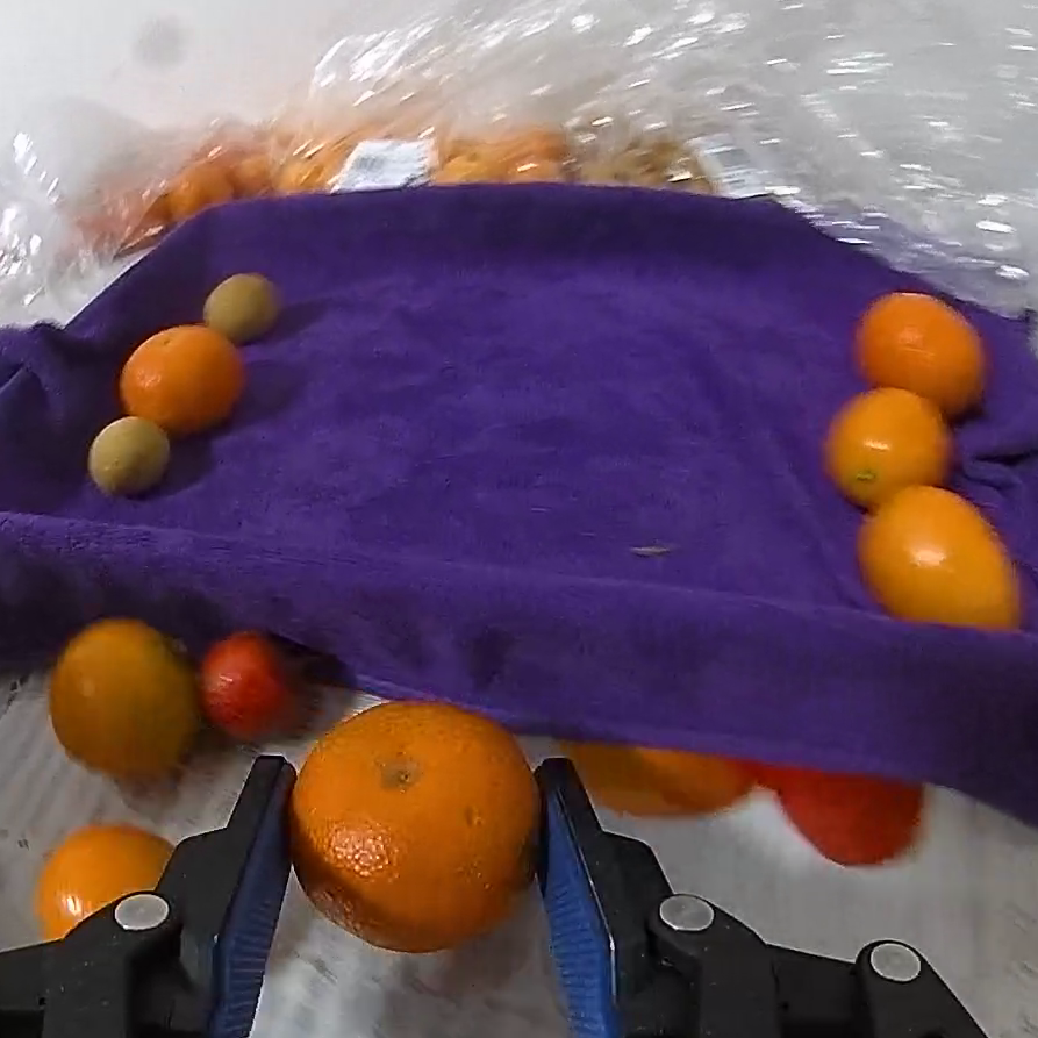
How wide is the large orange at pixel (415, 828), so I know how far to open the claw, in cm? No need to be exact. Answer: That'd be about 4 cm.
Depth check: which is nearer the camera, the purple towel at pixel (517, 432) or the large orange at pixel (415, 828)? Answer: Pretty sure it's the large orange.
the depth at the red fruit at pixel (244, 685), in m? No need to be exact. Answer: The depth is 0.14 m.
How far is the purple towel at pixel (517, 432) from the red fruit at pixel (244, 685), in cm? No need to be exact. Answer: About 11 cm, straight-line.
